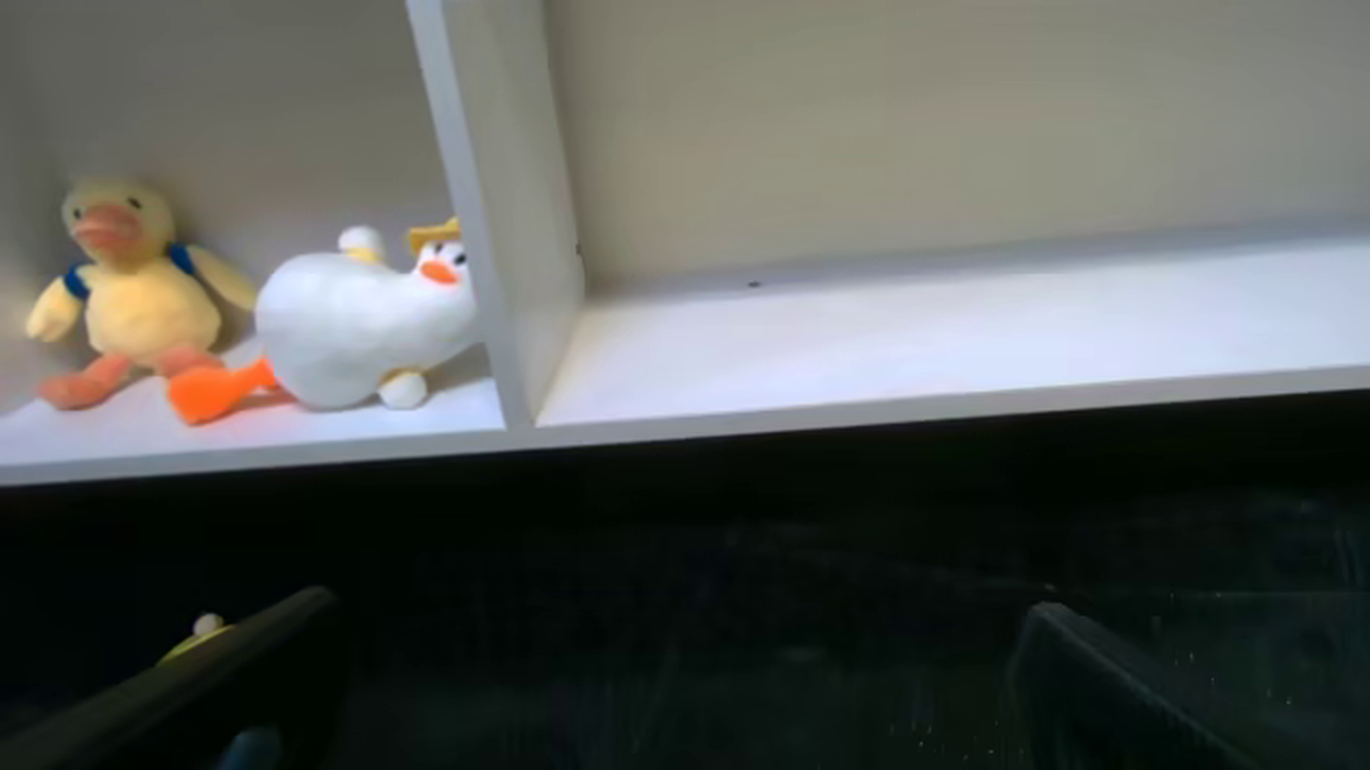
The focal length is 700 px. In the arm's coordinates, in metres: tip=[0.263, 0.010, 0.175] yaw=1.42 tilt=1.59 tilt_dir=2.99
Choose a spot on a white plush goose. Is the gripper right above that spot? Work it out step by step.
White plush goose: at (354, 328)
Spot straight below the gripper: below the picture
Error right in the picture ≈ -0.164 m
Error up in the picture ≈ 0.229 m
Picture right, in the arm's axes = (cos(yaw), sin(yaw)) = (cos(1.42), sin(1.42)) = (0.150, 0.989)
Picture up, in the arm's axes = (-sin(yaw), cos(yaw)) = (-0.989, 0.150)
Move = error right * picture right + error up * picture up = -0.164 * (0.150, 0.989) + 0.229 * (-0.989, 0.150) = (-0.251, -0.128) m
Target = tip + move = (0.263, 0.010) + (-0.251, -0.128) = (0.012, -0.118) m
Distance to move = sqrt((-0.251)^2 + (-0.128)^2) = 0.282 m
Lined up (within 0.02 m)? 0.282 >= 0.02, so no
